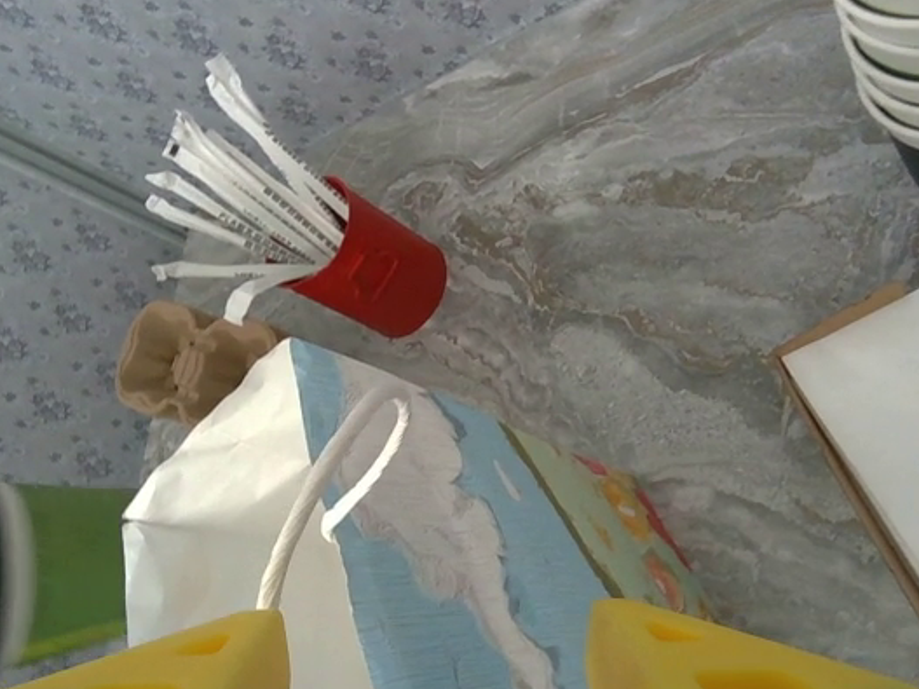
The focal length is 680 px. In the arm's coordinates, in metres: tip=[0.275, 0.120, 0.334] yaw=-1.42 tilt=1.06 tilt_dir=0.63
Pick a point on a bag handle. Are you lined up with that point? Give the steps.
Bag handle: at (400, 398)
Spot straight below the gripper: (875, 670)
Offset right in the image ≈ -0.084 m
Offset up in the image ≈ 0.088 m
Image right, in the arm's axes = (cos(yaw), sin(yaw)) = (cos(-1.42), sin(-1.42)) = (0.150, -0.989)
Image up, in the arm's axes = (-sin(yaw), cos(yaw)) = (0.989, 0.150)
Move = offset right × image right + offset up × image up = -0.084 × (0.150, -0.989) + 0.088 × (0.989, 0.150) = (0.074, 0.096) m
Goal = tip + move = (0.275, 0.120) + (0.074, 0.096) = (0.349, 0.216) m
Length of the move = √(0.074² + 0.096²) = 0.121 m
Lined up (within 0.02 m)? 0.121 ≥ 0.02, so no
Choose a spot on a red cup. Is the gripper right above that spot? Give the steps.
Red cup: at (384, 279)
Spot straight below the gripper: (875, 670)
Offset right in the image ≈ -0.245 m
Offset up in the image ≈ 0.286 m
Image right, in the arm's axes = (cos(yaw), sin(yaw)) = (cos(-1.42), sin(-1.42)) = (0.150, -0.989)
Image up, in the arm's axes = (-sin(yaw), cos(yaw)) = (0.989, 0.150)
Move = offset right × image right + offset up × image up = -0.245 × (0.150, -0.989) + 0.286 × (0.989, 0.150) = (0.246, 0.285) m
Goal = tip + move = (0.275, 0.120) + (0.246, 0.285) = (0.521, 0.405) m
Length of the move = √(0.246² + 0.285²) = 0.376 m
Lined up (within 0.02 m)? 0.376 ≥ 0.02, so no
